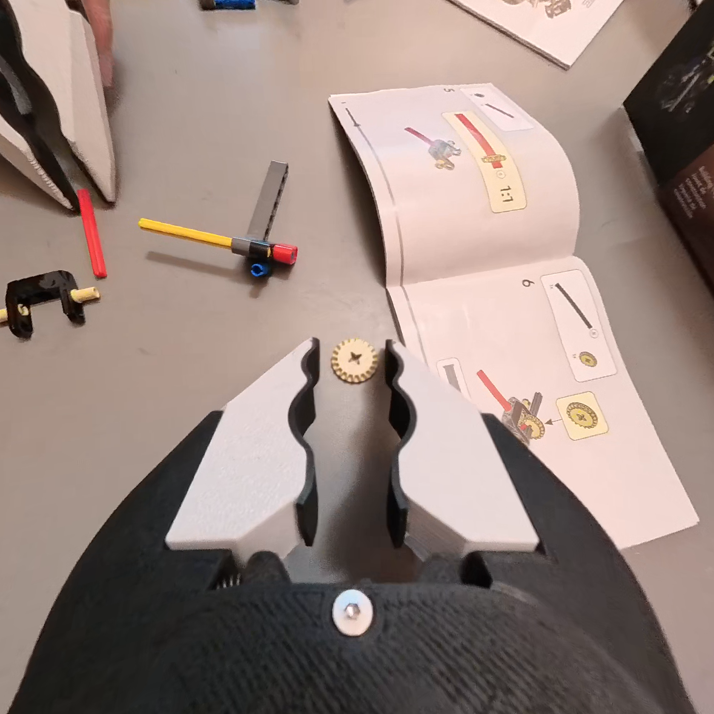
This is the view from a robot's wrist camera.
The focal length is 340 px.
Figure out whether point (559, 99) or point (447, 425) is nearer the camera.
Point (447, 425)
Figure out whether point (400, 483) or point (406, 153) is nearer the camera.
Point (400, 483)
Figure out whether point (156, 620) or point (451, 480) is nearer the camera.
Point (156, 620)
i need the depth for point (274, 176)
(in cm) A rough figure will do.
18 cm
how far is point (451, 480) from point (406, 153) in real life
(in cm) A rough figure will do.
16 cm
